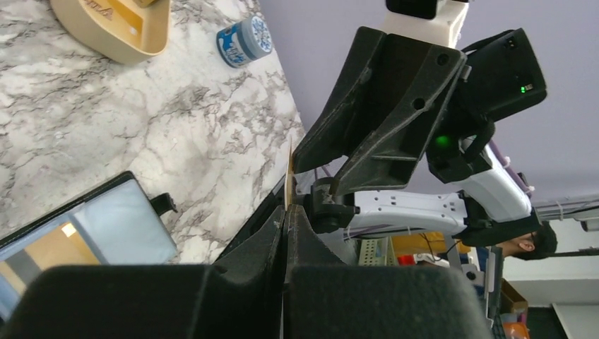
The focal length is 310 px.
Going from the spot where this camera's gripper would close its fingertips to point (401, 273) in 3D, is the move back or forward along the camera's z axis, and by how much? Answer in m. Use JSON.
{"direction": "back", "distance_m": 0.116}

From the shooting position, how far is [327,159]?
231mm

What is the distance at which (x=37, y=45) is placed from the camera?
26.5 centimetres

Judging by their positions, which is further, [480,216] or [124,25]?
[480,216]

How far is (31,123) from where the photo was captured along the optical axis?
9.83 inches

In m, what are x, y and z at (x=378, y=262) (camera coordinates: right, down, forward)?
(0.219, 0.255, 0.877)

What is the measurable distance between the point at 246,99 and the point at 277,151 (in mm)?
124

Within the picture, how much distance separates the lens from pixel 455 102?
294mm

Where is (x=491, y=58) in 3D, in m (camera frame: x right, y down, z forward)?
(0.159, -0.096, 0.255)

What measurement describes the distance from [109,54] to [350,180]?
0.954ft

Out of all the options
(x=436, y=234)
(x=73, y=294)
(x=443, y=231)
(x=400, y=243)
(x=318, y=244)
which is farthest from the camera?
(x=400, y=243)

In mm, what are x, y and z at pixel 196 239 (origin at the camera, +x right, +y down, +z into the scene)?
(-136, 84, 389)

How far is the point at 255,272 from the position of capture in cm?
7.0

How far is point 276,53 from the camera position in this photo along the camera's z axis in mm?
738

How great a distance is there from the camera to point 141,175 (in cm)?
33.4

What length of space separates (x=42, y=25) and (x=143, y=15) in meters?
0.118

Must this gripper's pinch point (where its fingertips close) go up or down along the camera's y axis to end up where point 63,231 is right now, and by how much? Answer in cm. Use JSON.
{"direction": "down", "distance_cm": 2.9}

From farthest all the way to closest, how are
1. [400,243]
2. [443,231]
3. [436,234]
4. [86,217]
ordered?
[400,243], [436,234], [443,231], [86,217]

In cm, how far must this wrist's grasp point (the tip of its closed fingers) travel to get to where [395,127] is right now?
9.2

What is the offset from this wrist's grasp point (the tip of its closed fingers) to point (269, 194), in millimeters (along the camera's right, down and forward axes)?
(-54, 20, 419)

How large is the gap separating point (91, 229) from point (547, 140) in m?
0.830

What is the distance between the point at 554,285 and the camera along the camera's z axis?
8.533ft

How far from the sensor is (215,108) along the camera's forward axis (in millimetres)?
471

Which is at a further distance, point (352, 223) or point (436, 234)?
point (436, 234)

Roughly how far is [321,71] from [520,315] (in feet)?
8.978

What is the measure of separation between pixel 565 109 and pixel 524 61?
1.720 ft

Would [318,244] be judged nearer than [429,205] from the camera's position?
Yes
